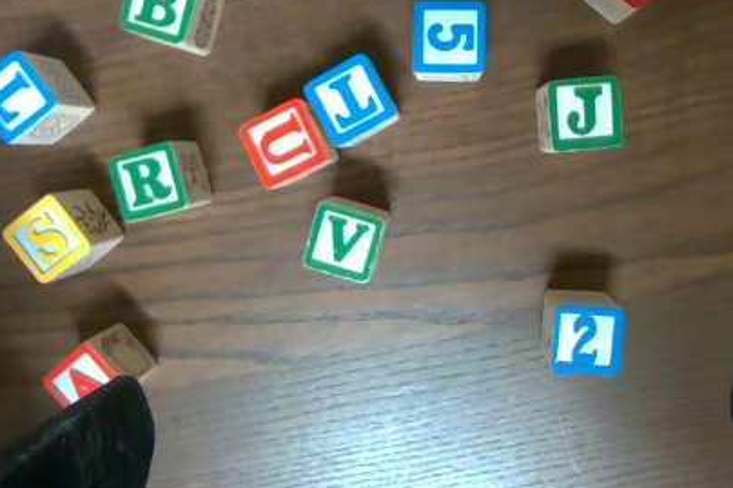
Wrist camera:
<question>How far in front of the end effector tip, along its axis, is the yellow block at (48, 240) in inches? Answer in JSON.</question>
<answer>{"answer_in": 6.1}</answer>
<question>Tell me whether the yellow block at (48, 240) is left or right of the end effector. Answer in JSON.</question>
<answer>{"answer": "left"}</answer>
